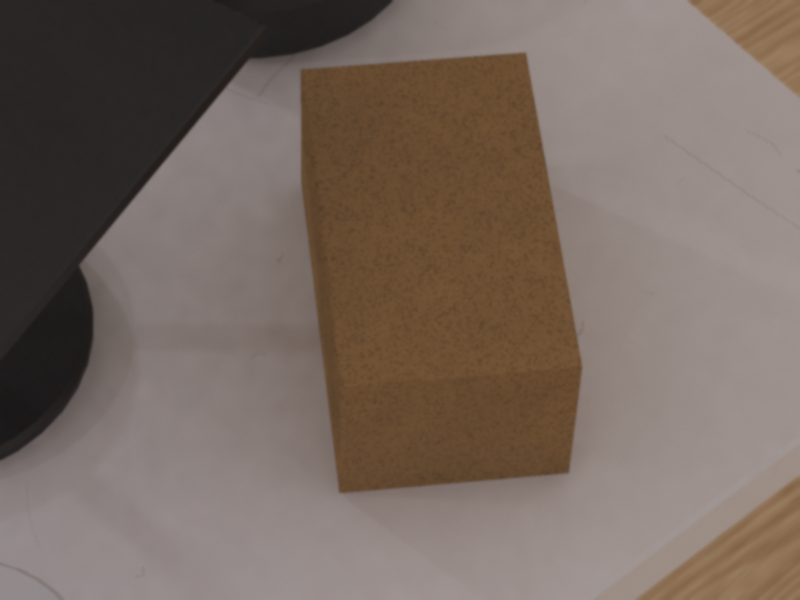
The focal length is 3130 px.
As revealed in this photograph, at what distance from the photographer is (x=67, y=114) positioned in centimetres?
102.4

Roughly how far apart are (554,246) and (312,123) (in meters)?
0.099

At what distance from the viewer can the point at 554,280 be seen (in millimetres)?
1075

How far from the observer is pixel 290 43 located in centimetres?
120.8

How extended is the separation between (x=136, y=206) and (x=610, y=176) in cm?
17.9

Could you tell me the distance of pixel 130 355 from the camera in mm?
1137

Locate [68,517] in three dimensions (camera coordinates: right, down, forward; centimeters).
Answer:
(-11.6, 7.6, 109.7)

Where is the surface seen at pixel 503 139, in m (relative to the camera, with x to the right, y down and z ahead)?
(0.037, -0.057, 1.109)

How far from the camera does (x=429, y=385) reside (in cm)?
105.4

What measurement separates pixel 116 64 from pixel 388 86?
12.4 cm

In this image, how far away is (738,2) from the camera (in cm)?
248.2

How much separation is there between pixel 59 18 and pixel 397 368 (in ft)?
0.534

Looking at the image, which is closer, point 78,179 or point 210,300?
point 78,179

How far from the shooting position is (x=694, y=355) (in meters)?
1.142

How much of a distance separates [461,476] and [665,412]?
8.0 centimetres

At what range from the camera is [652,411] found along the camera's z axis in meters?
1.128

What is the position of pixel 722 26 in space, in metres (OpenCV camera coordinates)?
(0.254, -0.215, 2.467)

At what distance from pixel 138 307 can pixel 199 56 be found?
0.141 metres

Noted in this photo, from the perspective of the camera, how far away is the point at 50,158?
1.013m

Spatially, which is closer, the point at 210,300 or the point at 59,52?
the point at 59,52
